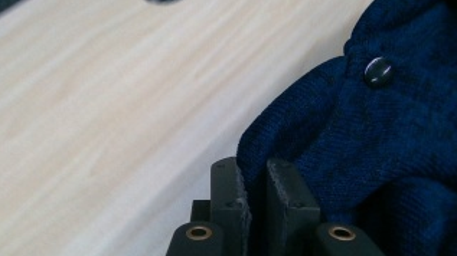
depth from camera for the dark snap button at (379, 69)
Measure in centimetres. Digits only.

12.7

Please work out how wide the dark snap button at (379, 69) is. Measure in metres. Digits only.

0.011

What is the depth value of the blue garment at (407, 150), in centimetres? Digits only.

11.0

